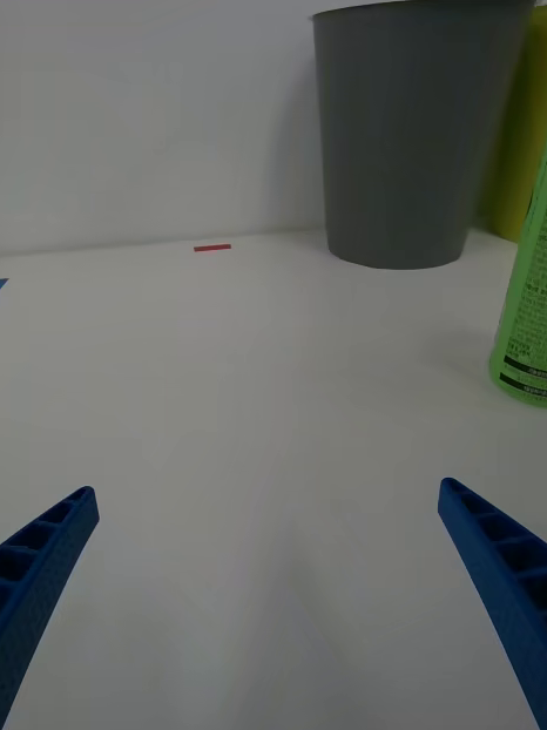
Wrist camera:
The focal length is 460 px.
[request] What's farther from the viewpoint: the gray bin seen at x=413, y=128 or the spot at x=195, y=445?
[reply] The gray bin seen at x=413, y=128 is the more distant one.
